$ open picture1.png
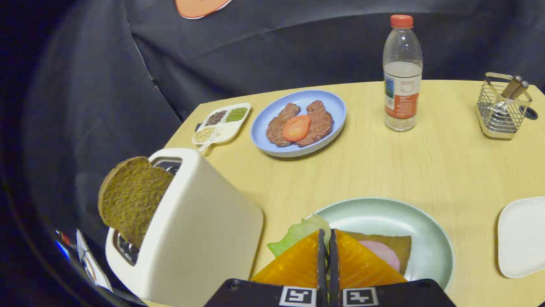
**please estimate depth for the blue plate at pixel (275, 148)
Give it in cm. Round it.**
40

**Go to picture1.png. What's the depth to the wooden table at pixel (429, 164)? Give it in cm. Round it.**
25

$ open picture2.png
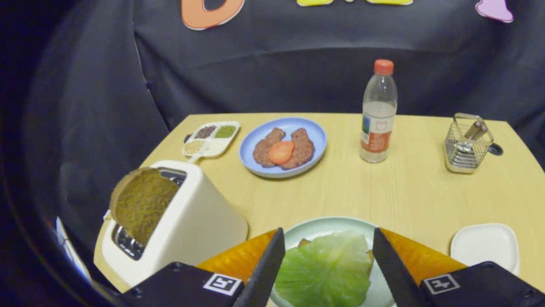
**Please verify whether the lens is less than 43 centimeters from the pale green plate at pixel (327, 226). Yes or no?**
Yes

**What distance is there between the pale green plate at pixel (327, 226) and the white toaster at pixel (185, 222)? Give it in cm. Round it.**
20

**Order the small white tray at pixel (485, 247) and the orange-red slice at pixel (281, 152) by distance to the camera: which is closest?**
small white tray

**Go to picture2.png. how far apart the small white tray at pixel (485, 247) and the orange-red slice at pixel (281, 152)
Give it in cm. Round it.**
46

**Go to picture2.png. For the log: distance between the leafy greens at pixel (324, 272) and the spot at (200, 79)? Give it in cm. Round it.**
83

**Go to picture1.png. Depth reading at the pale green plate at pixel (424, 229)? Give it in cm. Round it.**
18

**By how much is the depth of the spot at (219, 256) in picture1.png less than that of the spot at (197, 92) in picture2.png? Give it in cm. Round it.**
62

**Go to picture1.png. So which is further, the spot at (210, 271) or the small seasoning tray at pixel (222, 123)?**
small seasoning tray at pixel (222, 123)

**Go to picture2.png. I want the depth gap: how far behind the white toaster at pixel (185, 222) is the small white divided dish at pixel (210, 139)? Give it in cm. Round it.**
38

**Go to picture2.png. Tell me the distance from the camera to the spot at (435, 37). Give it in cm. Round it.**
38

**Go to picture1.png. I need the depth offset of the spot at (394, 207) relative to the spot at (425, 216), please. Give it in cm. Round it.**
3

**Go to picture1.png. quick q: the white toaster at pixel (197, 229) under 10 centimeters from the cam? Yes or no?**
No

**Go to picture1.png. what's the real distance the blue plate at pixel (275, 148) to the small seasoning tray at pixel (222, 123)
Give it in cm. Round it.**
21

